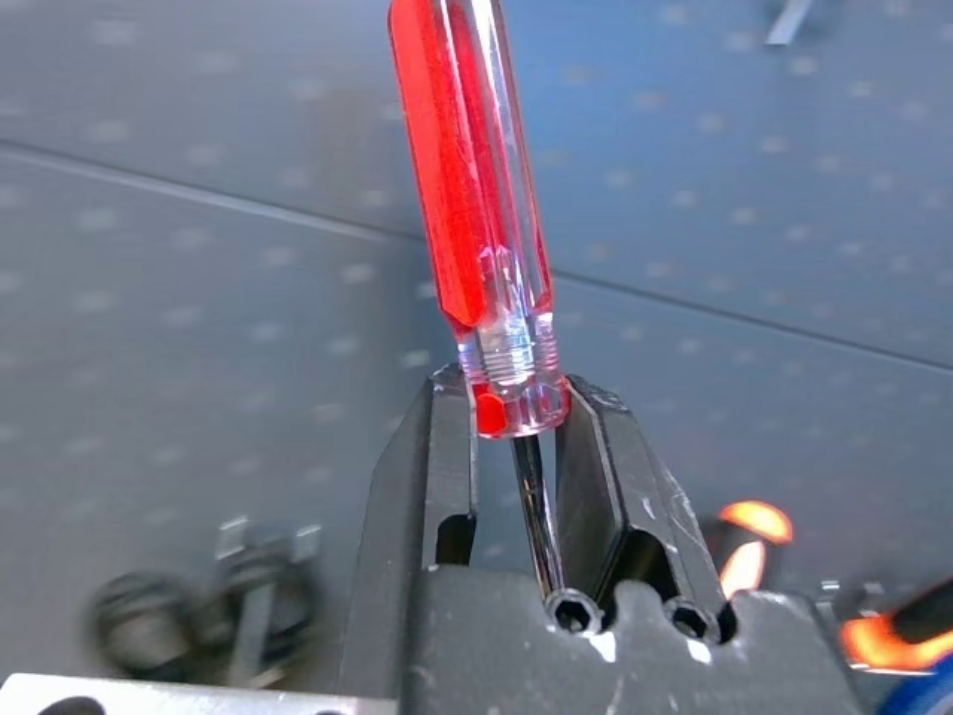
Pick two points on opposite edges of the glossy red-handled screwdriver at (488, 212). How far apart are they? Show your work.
True size ≈ 2.2 cm
Opposite edges: (424, 224), (537, 203)
Size in pixels = √((537 − 424)² + (224 − 203)²) = 115 px
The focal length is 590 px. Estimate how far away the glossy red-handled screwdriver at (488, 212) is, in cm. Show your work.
Distance from the camera = focal length × true size ÷ size in pixels = 590 × 2.2 ÷ 115 = 11.3 cm
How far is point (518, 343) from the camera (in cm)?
11.1
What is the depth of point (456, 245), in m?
0.109
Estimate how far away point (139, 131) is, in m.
0.165
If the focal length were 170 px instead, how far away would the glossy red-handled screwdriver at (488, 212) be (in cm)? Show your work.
Distance from the camera = focal length × true size ÷ size in pixels = 170 × 2.2 ÷ 115 = 3.3 cm
